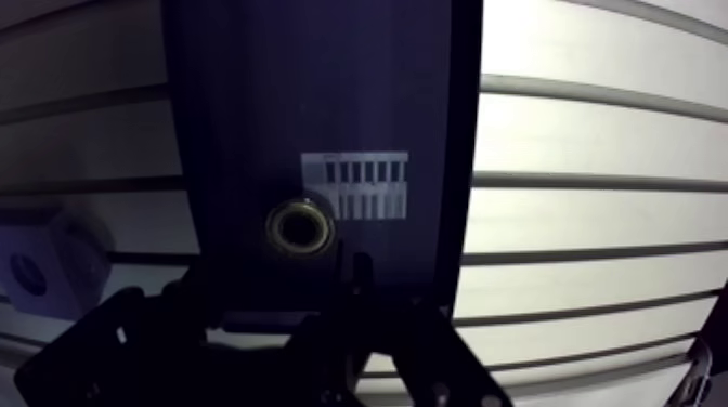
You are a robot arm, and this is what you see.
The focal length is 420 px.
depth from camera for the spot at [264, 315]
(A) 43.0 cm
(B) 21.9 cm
B

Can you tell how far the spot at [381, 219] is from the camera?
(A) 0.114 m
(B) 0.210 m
B

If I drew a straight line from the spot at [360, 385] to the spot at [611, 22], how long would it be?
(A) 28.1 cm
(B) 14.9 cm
A

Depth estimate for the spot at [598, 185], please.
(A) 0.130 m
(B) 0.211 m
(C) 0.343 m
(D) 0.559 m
B

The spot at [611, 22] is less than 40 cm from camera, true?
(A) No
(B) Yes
B

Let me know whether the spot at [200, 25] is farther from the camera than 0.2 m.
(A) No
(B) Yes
A

